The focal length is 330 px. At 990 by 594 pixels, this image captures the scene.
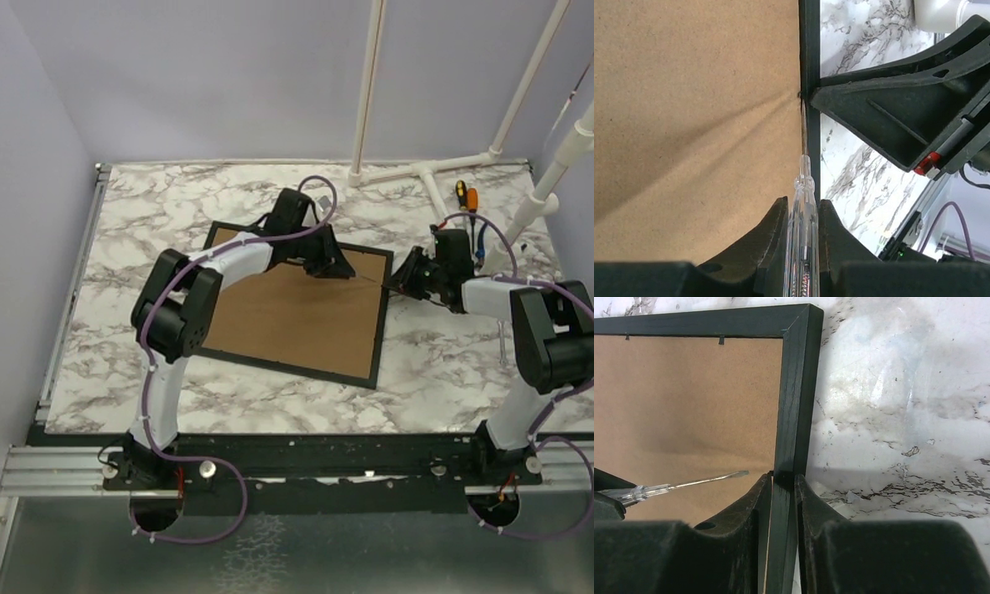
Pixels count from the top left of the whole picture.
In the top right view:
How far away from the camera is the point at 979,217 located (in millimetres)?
724

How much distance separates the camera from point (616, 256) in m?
0.154

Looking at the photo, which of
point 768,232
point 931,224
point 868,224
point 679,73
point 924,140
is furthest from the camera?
point 931,224

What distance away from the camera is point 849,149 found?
315 mm

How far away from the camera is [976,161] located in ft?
0.711

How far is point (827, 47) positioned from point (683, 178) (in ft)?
0.474

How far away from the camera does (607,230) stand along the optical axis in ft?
0.485

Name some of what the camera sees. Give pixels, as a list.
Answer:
- clear-handled screwdriver (802, 252)

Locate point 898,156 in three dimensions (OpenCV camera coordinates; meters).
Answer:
(0.073, 0.005, 0.217)

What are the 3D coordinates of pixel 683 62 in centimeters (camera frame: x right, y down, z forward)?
(-4.8, -3.9, 15.3)

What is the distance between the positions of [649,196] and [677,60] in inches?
2.56

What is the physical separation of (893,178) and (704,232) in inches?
12.05

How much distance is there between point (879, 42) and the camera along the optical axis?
0.303 meters

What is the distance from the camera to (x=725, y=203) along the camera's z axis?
0.197 m

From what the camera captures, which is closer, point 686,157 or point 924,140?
point 686,157

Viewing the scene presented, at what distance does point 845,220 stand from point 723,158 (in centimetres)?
20.7

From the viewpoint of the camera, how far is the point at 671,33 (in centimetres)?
14.6

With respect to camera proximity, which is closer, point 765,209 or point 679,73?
point 679,73
